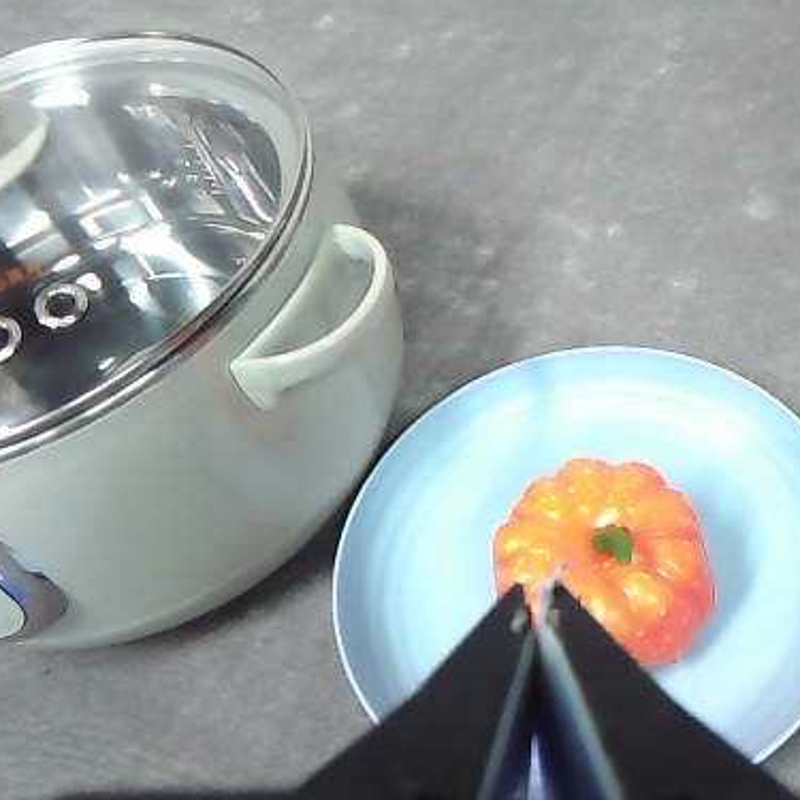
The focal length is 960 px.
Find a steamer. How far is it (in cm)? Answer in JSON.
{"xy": [158, 470], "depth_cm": 31.8}
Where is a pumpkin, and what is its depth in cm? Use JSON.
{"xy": [606, 551], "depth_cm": 32.2}
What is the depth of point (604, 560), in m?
0.32
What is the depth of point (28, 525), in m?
0.31
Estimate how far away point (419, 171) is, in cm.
55.7
